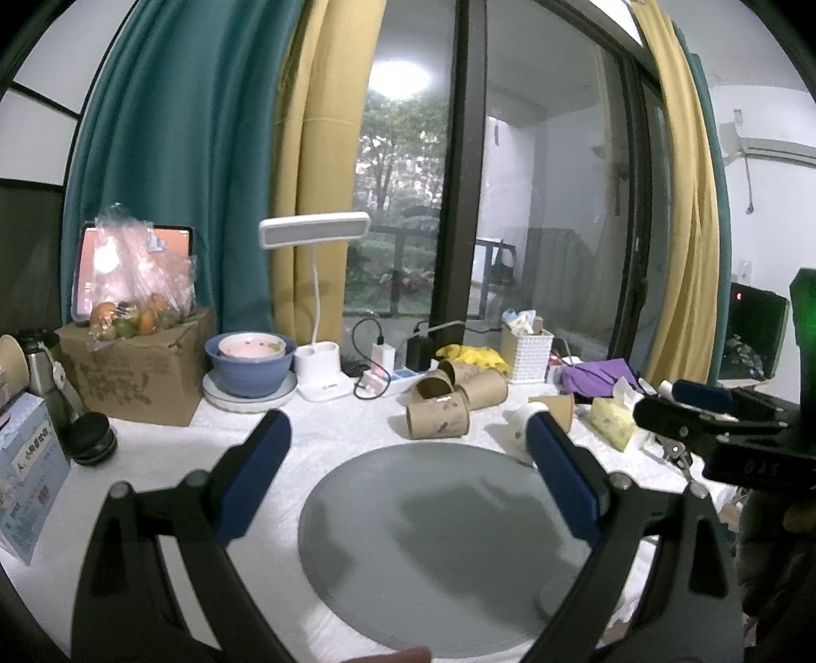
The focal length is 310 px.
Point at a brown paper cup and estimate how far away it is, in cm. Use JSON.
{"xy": [437, 417], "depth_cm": 43.2}
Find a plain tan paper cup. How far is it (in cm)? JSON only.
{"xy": [434, 385], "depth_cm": 53.3}
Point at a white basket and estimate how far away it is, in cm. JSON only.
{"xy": [525, 353], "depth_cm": 65.3}
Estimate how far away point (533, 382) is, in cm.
67.5
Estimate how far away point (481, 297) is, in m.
0.83
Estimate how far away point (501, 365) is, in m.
0.67
